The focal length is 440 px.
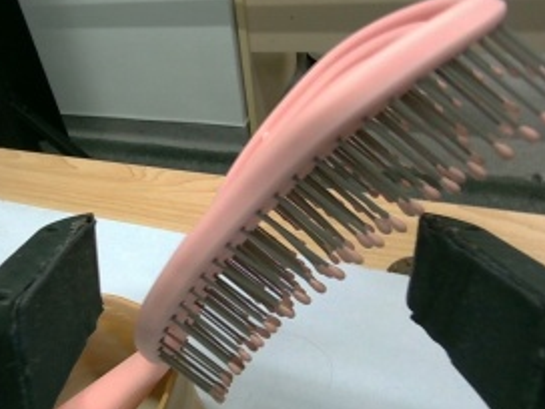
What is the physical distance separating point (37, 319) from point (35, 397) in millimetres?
12

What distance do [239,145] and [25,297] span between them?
1.482 metres

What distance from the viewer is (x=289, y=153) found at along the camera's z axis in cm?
7.0

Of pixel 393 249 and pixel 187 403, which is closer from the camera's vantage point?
pixel 187 403

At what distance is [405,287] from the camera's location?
271 mm

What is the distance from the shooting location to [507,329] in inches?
3.02

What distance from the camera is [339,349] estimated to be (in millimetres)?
241

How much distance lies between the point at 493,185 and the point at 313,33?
0.669 m

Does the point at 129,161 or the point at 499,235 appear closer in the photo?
the point at 499,235

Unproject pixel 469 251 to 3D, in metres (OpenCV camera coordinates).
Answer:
(0.037, 0.009, 0.087)

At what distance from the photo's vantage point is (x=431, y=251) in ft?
0.317

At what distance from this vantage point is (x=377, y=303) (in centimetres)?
26.3

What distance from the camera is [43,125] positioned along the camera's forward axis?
1354mm

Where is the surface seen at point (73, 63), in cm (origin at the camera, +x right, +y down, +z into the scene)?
(-70.6, -50.2, 147.1)

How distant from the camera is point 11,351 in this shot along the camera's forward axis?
0.060m

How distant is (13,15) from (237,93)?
68.8 centimetres

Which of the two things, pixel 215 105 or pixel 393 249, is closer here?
pixel 393 249
